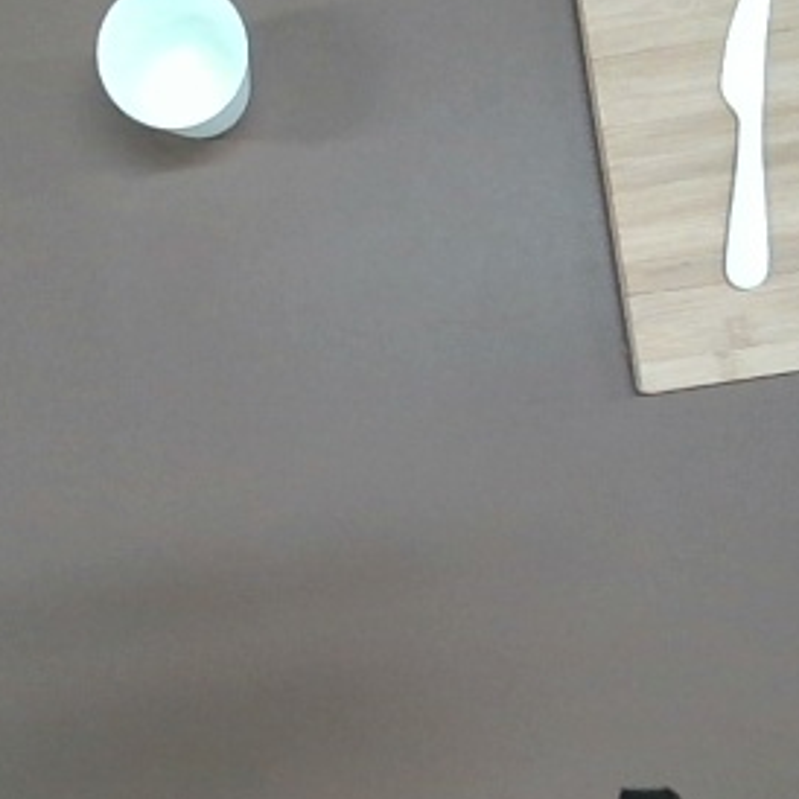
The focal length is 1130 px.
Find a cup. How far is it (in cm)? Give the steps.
Position in the image: (173, 39)
Opposite edges: (97, 56), (246, 56)
Span in the image = 246 - 97 = 149 px
True span ~ 7.5 cm
Distance from the camera = focal length * true span / span in the image = 1130 * 7.5 / 149 = 56.9 cm
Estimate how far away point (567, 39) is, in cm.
63.3
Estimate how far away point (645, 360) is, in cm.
62.8
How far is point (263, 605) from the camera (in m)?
0.655
